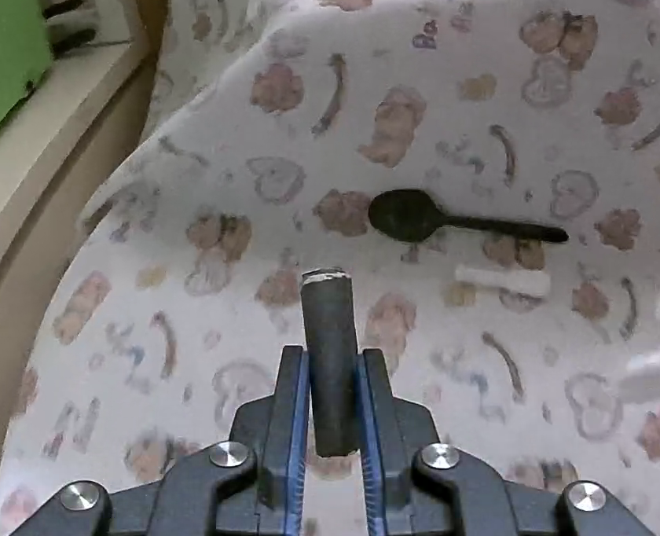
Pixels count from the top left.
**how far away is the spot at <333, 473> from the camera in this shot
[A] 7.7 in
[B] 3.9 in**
A

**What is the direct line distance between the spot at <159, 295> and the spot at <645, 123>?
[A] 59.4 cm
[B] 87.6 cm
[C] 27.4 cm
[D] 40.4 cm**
C

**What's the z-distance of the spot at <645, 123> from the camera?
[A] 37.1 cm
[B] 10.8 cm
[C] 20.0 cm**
C

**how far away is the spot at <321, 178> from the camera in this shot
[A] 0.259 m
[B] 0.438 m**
A

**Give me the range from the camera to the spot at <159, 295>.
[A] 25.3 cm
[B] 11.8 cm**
A

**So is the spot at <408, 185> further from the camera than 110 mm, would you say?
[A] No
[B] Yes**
B

